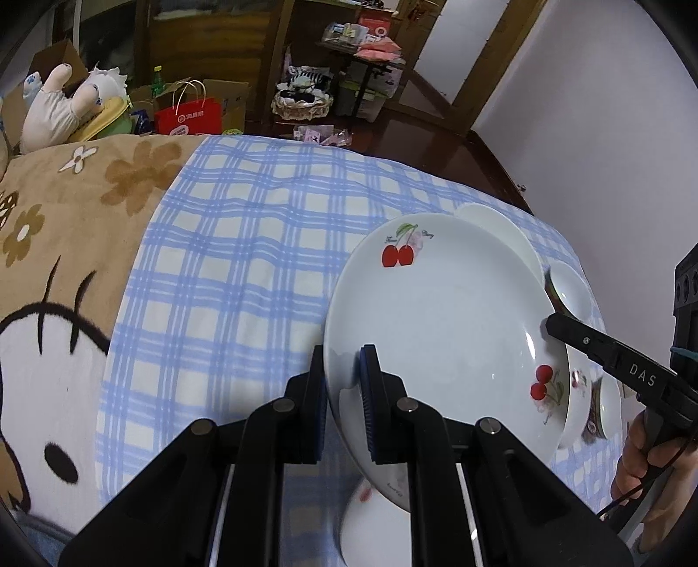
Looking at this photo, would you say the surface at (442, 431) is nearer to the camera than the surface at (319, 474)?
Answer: Yep
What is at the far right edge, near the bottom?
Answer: A hand holding a black gripper
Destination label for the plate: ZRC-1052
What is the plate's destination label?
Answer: The plate's destination label is ZRC-1052.
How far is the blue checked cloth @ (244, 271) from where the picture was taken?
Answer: Around 24.6 cm
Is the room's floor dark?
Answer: Yes, it's dark brown.
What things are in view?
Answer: Plates, bowls, checked cloth, flowered blanket, red bag, plush toy, boxes, grippers, a hand
